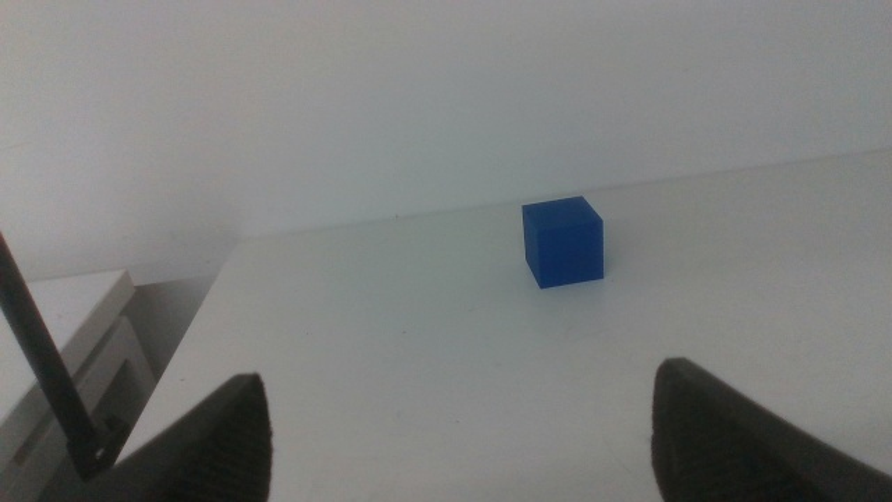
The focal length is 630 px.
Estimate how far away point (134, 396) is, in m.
0.641
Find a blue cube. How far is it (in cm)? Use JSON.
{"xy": [562, 222], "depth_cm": 47.3}
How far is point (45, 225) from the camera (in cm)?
65.0
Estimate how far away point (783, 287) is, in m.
0.451
